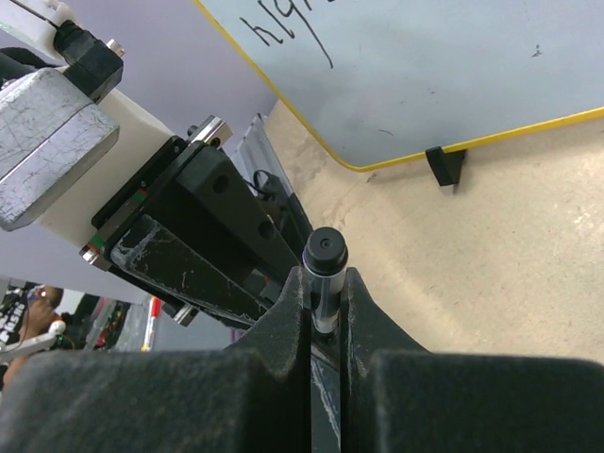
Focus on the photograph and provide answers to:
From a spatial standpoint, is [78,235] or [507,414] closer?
[507,414]

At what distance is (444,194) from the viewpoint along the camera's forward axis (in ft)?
1.048

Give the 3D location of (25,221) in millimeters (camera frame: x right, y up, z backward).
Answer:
(-75, 1, -116)

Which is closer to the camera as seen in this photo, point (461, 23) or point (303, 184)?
point (461, 23)

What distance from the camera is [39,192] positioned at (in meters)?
0.112

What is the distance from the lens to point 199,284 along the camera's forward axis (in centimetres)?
17.6

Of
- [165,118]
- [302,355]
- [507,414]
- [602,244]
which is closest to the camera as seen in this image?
[507,414]

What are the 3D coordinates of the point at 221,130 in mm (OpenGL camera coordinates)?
(-35, 42, -183)

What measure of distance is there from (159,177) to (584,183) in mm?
233

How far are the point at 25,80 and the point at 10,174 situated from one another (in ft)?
0.082

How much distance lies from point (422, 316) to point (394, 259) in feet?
0.198

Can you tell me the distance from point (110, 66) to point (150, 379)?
11.7cm

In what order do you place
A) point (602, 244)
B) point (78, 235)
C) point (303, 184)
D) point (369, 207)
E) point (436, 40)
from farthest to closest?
point (303, 184), point (369, 207), point (436, 40), point (602, 244), point (78, 235)

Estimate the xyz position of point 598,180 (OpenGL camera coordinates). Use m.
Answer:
(0.171, 0.027, -0.223)

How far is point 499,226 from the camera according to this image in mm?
268

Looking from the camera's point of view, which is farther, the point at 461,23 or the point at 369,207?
the point at 369,207

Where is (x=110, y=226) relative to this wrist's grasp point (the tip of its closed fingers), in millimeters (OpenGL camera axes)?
(-82, 28, -16)

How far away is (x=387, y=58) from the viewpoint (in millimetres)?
269

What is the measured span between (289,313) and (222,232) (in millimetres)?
95

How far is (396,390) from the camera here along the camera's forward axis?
1.26 inches

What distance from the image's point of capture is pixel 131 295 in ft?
3.537

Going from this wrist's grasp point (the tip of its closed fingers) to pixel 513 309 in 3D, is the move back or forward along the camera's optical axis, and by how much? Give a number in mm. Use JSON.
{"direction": "forward", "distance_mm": 94}

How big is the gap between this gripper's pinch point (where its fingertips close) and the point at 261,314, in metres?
0.053

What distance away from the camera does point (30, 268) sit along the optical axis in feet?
3.136

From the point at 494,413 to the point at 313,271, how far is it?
7.3cm

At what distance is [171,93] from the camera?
680 millimetres

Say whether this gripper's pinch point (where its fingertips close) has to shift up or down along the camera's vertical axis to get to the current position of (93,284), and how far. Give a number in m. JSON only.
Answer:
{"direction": "down", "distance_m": 0.113}
